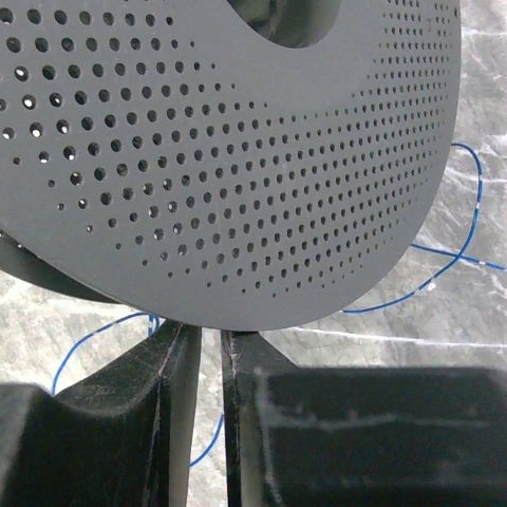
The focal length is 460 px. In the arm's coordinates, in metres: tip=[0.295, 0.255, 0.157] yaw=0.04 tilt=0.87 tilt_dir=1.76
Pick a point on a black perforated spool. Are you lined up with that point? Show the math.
Black perforated spool: at (203, 163)
Where the gripper would land if lowered vertically: (261, 278)
Offset right in the image ~ 0.009 m (measured in the arm's xy plane; from this camera angle, the point appears left of the landing spot)
Offset up in the image ~ 0.038 m
Image right, in the arm's axes = (cos(yaw), sin(yaw)) = (cos(0.04), sin(0.04)) = (0.999, 0.040)
Image up, in the arm's axes = (-sin(yaw), cos(yaw)) = (-0.040, 0.999)
Move = offset right * image right + offset up * image up = 0.009 * (0.999, 0.040) + 0.038 * (-0.040, 0.999) = (0.007, 0.038) m
Goal = tip + move = (0.295, 0.255) + (0.007, 0.038) = (0.302, 0.293) m
Length of the move = sqrt(0.007**2 + 0.038**2) = 0.039 m
Lined up (within 0.02 m)? 0.039 >= 0.02, so no
